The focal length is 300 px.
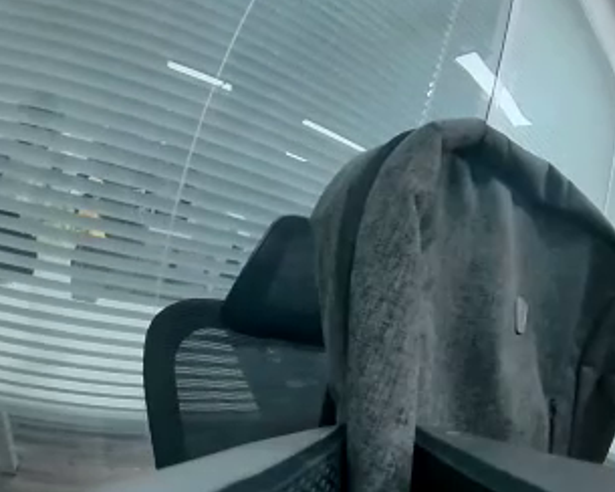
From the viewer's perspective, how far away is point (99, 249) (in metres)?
0.39

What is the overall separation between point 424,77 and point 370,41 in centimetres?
14.0

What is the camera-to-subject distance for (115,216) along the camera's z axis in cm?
39.6

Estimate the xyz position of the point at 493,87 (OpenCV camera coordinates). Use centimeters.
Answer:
(44.1, -41.3, 63.7)

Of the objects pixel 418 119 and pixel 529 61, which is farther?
pixel 529 61

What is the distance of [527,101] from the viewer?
0.70 m

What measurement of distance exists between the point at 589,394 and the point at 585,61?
145.2cm

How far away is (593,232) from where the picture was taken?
6.05 inches

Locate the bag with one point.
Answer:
[501,287]

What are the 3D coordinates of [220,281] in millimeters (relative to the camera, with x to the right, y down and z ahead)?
(-133, 52, 466)

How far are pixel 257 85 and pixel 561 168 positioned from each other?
1.02 meters

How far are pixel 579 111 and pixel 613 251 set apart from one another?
1.20 m

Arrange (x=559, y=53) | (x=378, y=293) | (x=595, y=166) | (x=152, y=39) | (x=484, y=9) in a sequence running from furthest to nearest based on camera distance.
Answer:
(x=595, y=166) → (x=559, y=53) → (x=484, y=9) → (x=152, y=39) → (x=378, y=293)

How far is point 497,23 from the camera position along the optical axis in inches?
24.36

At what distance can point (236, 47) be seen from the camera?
1.385ft

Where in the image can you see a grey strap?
(378, 436)

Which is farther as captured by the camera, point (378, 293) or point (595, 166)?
point (595, 166)

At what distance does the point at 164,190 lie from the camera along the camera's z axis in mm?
417

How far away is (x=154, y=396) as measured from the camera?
35.8 centimetres
